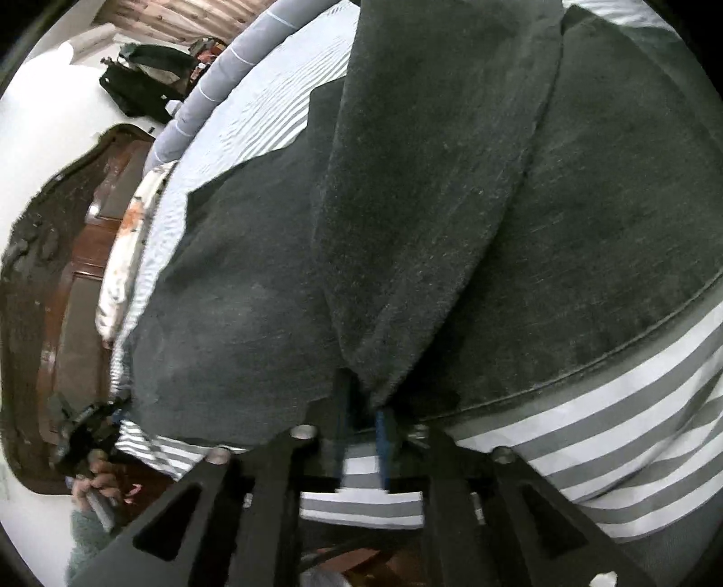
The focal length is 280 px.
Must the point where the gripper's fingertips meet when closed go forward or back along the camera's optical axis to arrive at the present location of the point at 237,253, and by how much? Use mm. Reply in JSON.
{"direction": "forward", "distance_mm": 45}

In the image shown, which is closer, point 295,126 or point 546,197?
point 546,197

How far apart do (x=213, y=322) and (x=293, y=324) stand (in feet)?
0.259

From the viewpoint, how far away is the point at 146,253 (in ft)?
1.904

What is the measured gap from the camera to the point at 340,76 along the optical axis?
181 mm

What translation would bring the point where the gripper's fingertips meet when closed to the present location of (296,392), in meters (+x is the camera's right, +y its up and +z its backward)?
(-0.032, -0.007, -0.003)

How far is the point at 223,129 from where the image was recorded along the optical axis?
0.411 meters

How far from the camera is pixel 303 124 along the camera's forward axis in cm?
19.1

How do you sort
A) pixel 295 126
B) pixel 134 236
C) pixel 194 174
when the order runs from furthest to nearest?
pixel 134 236
pixel 194 174
pixel 295 126

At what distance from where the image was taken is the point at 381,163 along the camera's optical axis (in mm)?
110

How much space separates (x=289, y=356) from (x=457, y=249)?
0.095m

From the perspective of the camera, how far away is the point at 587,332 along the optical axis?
7.0cm

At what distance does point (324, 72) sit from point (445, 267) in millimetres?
261

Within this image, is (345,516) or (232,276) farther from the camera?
(232,276)

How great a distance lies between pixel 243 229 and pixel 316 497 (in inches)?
6.87

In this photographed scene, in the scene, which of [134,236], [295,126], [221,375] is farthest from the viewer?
[134,236]

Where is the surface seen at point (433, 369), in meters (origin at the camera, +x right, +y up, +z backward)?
(0.028, -0.023, -0.099)

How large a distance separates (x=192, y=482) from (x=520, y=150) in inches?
6.26

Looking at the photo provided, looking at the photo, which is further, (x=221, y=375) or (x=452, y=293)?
(x=221, y=375)

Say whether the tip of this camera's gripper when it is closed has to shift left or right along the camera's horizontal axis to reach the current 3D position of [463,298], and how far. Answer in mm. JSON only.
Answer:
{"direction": "right", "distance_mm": 37}

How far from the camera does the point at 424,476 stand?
6.2 cm

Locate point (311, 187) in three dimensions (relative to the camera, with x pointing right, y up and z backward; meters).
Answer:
(-0.028, 0.072, -0.155)

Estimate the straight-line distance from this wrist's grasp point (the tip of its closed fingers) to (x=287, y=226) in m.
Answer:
0.098

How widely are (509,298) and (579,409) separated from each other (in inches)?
1.92

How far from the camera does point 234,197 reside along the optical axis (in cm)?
19.2

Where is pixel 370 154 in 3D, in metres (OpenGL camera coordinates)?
(0.005, 0.068, -0.110)

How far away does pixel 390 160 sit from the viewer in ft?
0.358
